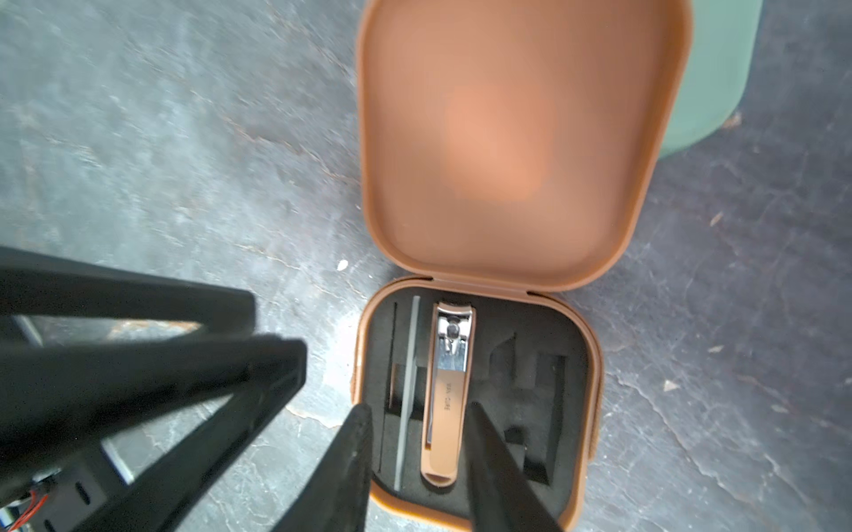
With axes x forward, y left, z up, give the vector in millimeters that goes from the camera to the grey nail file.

140, 2, -19

